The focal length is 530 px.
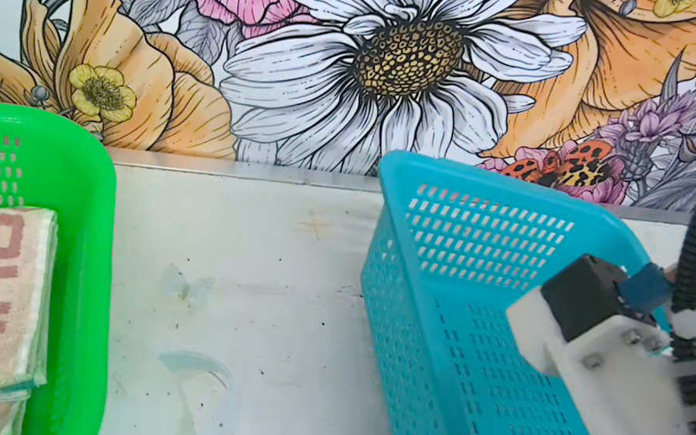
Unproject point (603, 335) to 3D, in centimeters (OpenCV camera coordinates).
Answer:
(9.9, 4.4, 22.4)

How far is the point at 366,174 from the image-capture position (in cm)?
62.1

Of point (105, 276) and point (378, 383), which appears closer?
point (105, 276)

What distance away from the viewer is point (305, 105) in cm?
52.9

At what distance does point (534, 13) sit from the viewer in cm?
51.7

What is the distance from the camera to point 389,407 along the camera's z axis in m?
0.39

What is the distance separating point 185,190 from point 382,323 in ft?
0.72

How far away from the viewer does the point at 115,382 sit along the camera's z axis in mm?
350

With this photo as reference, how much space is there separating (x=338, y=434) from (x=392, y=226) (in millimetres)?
149

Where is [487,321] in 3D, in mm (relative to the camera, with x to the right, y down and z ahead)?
(125, 91, 509)

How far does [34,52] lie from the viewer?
425 millimetres

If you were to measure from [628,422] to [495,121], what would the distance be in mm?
429

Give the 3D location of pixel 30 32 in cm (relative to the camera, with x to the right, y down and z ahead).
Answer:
(-26.6, -14.4, 41.2)

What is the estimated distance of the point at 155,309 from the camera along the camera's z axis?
39.6cm

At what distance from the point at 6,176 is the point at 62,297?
0.319ft

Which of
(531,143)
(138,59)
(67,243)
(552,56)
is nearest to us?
(67,243)

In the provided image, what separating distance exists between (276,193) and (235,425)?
0.23 meters

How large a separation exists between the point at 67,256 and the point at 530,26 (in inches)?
17.61

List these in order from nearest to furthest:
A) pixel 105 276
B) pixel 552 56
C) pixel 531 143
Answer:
pixel 105 276 → pixel 552 56 → pixel 531 143

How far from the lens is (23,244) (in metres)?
0.33

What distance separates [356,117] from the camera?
556mm

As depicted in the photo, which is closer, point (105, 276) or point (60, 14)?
point (105, 276)

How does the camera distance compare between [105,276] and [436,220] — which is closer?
[105,276]
